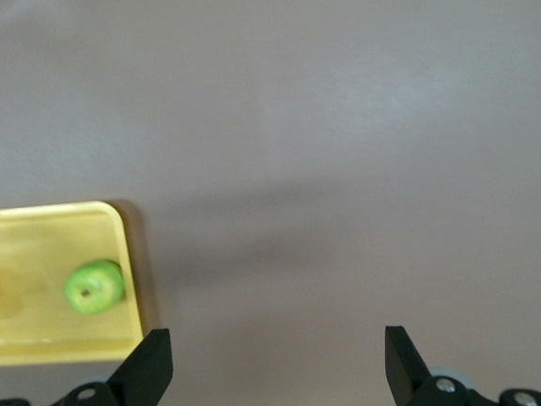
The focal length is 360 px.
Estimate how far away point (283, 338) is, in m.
0.600
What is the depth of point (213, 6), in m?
0.518
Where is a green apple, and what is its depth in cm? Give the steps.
Location: (95, 288)
Edge pixels: (86, 264), (102, 311)
Size in the image = sqrt((102 - 86)^2 + (311 - 264)^2) = 50 px
Real size: about 7.6 cm
Distance from the camera = focal length * real size / size in the image = 360 * 7.6 / 50 = 54.7 cm
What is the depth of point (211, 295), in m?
0.598
